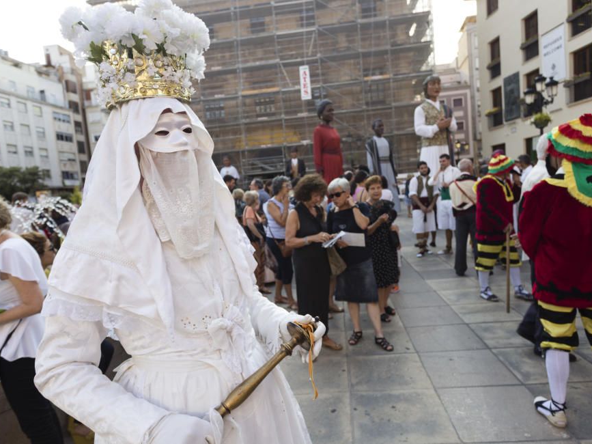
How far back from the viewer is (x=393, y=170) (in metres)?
9.31

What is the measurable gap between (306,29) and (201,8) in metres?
7.20

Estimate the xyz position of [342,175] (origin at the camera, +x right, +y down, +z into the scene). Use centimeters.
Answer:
(97, -95, 812)

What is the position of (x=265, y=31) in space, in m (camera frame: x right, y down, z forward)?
(-1.94, -12.40, 25.64)

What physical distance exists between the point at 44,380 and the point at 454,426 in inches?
107

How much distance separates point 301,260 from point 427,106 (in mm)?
5761

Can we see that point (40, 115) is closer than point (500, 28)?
No

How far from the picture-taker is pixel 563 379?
274 cm

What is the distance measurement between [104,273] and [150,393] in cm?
48

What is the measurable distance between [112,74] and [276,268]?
4.66m

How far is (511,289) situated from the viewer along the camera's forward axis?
18.8 ft

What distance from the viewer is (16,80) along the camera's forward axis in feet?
147

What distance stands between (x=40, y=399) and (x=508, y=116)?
81.4 ft

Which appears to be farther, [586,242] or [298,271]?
[298,271]

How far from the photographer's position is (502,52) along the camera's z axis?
72.0ft

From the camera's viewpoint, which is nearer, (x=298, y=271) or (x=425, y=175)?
(x=298, y=271)

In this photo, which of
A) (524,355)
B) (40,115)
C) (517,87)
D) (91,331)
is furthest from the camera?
(40,115)

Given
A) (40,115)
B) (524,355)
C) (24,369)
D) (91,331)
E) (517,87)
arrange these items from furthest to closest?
(40,115)
(517,87)
(524,355)
(24,369)
(91,331)

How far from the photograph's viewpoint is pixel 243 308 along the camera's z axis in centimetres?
173

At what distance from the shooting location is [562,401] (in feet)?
8.97

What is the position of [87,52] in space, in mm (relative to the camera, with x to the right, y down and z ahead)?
(-822, -671, 1587)

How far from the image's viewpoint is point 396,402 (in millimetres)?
3251

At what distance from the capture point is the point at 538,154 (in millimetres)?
4219
